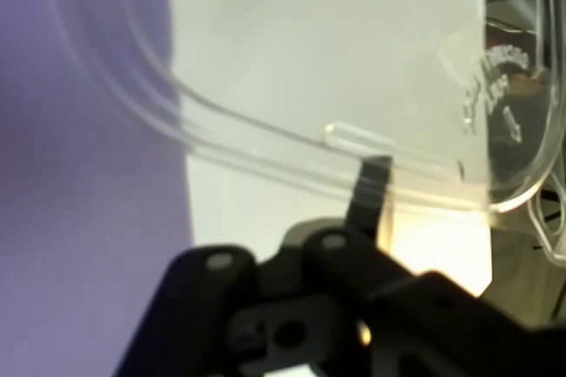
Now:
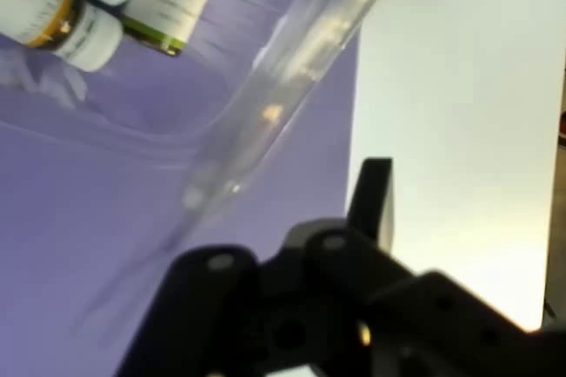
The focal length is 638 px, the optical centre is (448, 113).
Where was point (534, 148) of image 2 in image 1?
[457, 31]
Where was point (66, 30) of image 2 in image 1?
out of view
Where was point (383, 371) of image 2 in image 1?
on the gripper
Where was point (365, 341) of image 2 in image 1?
on the gripper
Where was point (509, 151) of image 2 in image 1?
[427, 34]
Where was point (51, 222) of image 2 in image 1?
out of view
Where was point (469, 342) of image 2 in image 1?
on the gripper
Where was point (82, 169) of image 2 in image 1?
out of view
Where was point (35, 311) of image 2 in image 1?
out of view
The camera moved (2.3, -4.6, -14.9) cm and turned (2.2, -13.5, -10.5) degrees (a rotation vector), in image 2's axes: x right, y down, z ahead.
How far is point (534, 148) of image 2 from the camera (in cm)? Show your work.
Match in image 1: (457, 31)
Lens distortion: small
Without the rotation = (457, 31) rotated by (-2.2, 13.5, 10.5) degrees = (623, 71)
Parallax in x = 623 - 534 = 89 px
Pixels from centre = 623 - 448 = 175 px
Depth = (focal length * move right - pixels from centre * move ahead) / parallax = (638 * 2.3 - 175 * (-14.9)) / 89 = (1467.4 - (-2607.5)) / 89 = 4074.9 / 89 = 45.8 cm
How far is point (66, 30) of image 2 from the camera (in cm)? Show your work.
Match in image 1: out of view, so can't triangulate
Depth by eye ~ 21.3 cm
